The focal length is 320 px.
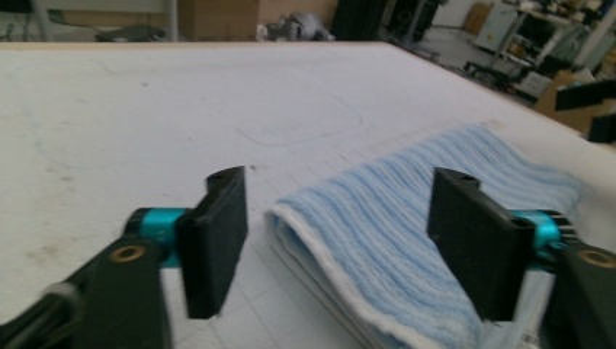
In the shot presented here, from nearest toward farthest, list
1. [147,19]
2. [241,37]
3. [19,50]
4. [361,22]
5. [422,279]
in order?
[422,279] → [19,50] → [361,22] → [147,19] → [241,37]

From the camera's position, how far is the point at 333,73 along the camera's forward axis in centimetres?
45.0

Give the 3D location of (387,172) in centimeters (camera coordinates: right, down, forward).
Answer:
(6.0, -0.1, 23.4)

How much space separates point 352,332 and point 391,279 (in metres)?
0.04

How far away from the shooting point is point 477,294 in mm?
80

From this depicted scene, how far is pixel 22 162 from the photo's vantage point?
0.614 feet

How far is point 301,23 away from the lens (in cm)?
230.2

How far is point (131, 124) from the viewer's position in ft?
0.80

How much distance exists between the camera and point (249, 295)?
15.3 centimetres

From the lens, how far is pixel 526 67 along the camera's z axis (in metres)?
3.25

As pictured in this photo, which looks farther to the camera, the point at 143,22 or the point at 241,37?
the point at 241,37

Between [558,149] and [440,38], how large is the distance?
4492 mm

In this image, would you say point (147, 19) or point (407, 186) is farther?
point (147, 19)

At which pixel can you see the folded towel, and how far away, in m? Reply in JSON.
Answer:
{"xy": [406, 240], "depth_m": 0.200}

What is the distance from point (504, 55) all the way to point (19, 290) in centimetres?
446.5

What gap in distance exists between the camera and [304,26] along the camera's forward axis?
229.7 centimetres

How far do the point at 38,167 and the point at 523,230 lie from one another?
0.24 meters

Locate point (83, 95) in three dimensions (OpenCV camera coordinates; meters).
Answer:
(-0.187, -0.065, 0.261)
